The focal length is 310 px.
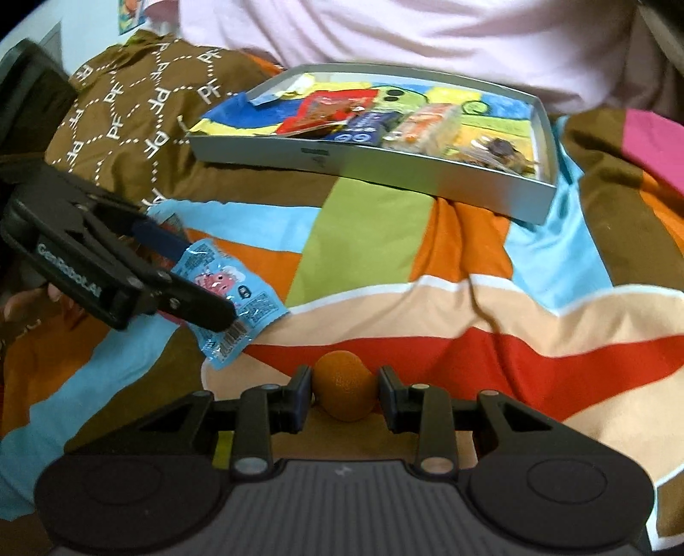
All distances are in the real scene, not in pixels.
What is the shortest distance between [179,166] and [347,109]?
7.73 inches

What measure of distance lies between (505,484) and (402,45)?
1.543ft

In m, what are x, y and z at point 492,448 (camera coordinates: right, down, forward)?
(0.035, 0.036, 0.064)

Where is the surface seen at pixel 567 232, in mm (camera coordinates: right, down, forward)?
(171, -49, 197)

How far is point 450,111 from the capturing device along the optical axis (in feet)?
0.80

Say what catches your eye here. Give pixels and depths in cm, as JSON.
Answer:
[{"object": "quilt", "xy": [428, 274], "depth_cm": 19.6}, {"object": "orange ball", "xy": [344, 391], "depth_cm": 13.0}]

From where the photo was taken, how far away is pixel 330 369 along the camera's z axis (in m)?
0.14

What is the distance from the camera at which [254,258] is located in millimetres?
225

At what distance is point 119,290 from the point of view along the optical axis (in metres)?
0.09

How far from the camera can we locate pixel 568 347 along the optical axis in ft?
0.49

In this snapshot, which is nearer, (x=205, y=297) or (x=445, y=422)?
(x=445, y=422)

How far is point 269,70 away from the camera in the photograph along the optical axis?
382 mm

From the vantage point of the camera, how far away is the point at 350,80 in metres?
0.39

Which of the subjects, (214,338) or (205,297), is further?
(214,338)

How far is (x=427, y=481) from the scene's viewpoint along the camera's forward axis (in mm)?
53

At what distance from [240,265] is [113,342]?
119 mm

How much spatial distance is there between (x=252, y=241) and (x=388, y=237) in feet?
0.33

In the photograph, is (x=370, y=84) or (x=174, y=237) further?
(x=370, y=84)
